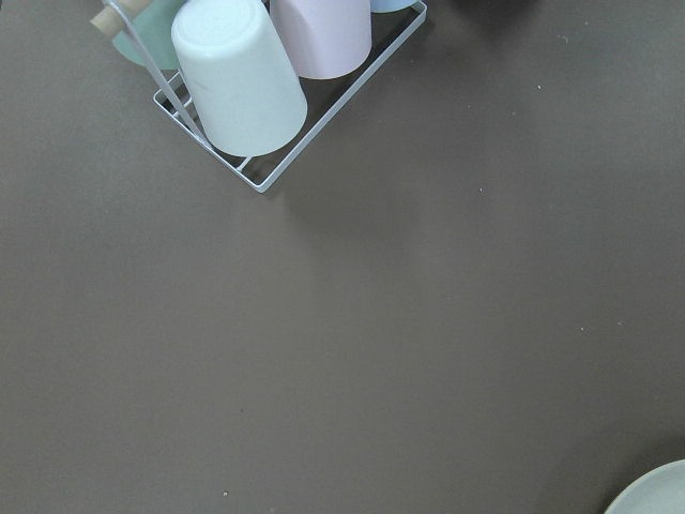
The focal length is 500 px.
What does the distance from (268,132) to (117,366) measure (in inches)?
9.03

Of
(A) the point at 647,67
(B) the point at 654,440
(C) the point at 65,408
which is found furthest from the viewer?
(A) the point at 647,67

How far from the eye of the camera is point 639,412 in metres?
0.38

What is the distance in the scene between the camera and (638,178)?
418 mm

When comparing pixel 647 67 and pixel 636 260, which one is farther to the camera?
pixel 647 67

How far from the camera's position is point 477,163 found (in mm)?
427

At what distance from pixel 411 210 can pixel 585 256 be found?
0.481 ft

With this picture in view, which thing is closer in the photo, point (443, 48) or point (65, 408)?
point (65, 408)

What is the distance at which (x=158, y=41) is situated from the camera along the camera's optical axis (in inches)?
12.90

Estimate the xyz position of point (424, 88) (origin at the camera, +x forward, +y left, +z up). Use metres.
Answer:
(0.444, -0.073, 0.153)

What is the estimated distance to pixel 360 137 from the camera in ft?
1.44

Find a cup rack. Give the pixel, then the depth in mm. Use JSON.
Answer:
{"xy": [260, 189], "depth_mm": 423}

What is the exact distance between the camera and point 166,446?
15.34 inches

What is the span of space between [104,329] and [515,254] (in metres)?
0.34

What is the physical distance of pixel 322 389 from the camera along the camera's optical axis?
39.3cm

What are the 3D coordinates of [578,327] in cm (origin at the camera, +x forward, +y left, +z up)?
(39.5, -18.7, -5.3)

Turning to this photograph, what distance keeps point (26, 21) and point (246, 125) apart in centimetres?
32.3

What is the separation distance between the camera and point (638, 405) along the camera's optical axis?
0.38 metres
